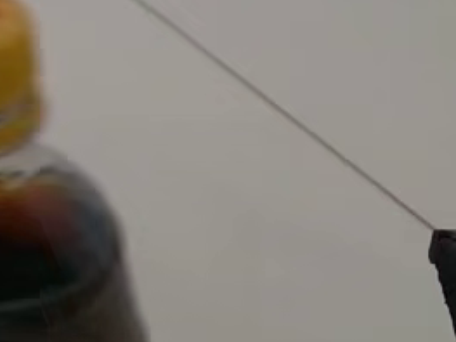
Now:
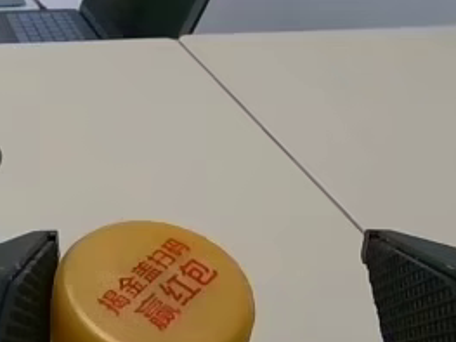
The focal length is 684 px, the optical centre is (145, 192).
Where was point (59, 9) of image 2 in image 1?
out of view
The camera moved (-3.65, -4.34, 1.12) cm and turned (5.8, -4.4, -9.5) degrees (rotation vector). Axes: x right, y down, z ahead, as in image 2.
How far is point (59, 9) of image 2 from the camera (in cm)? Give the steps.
Same point in image 1: out of view, so can't triangulate
Depth ≈ 100.8 cm
